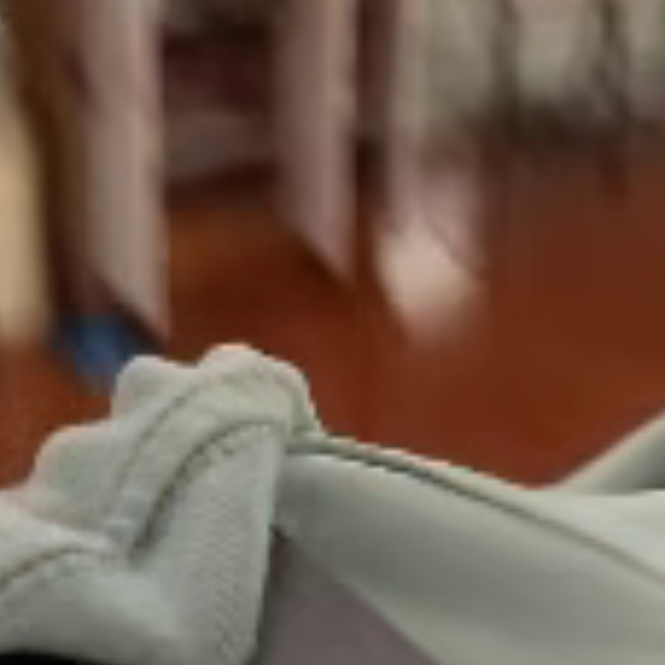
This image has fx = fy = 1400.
Q: what is distance of the spot at (102, 253) to the camera
Answer in a sentence.
A: From the lens, the spot at (102, 253) is about 7.9ft away.
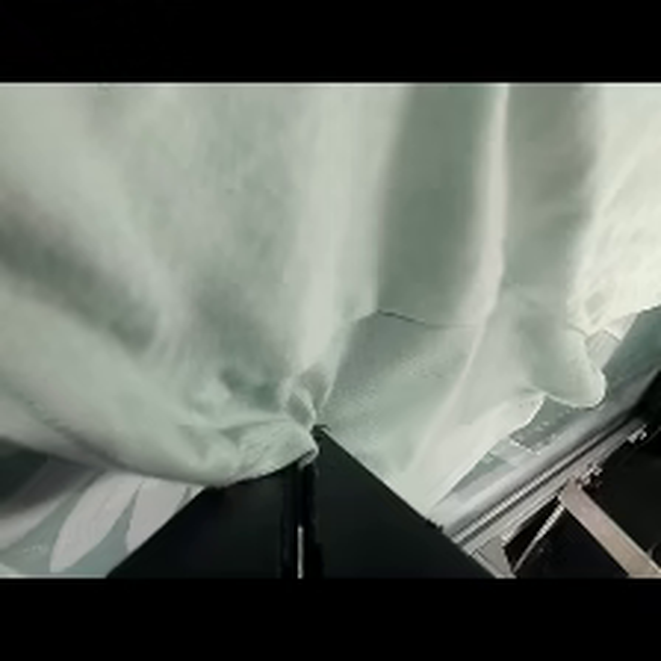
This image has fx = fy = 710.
Q: what is distance of the spot at (597, 473) to the camera
Answer in a sentence.
A: From the lens, the spot at (597, 473) is about 2.0ft away.
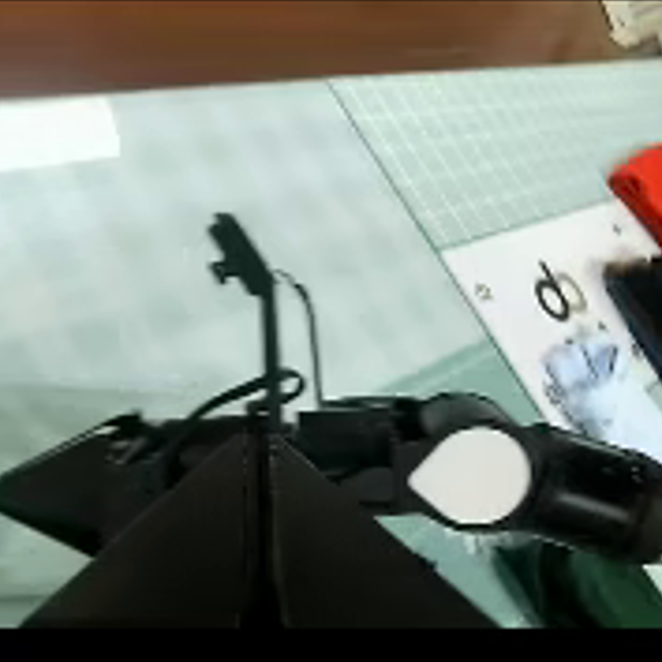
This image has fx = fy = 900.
Q: what is distance of the spot at (559, 375) to the camera
Answer in a sentence.
A: From the lens, the spot at (559, 375) is about 3.5ft away.
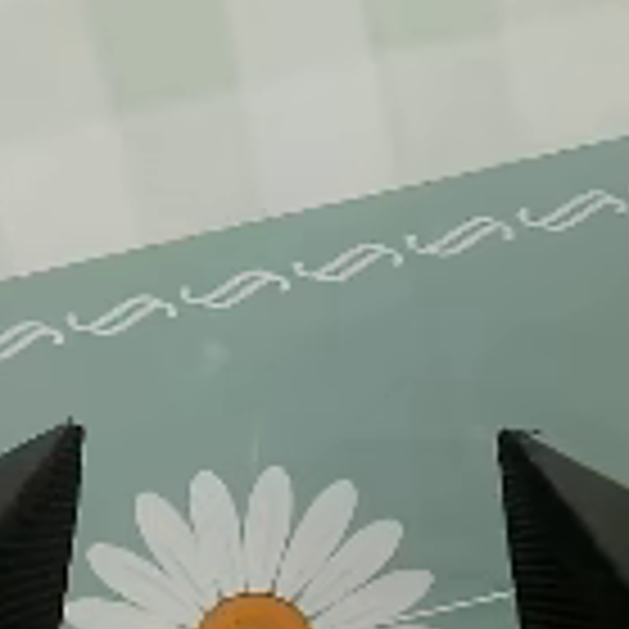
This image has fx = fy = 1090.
Q: what is distance of the spot at (405, 405) to the camera
Answer in a sentence.
A: From the lens, the spot at (405, 405) is about 1.1ft away.
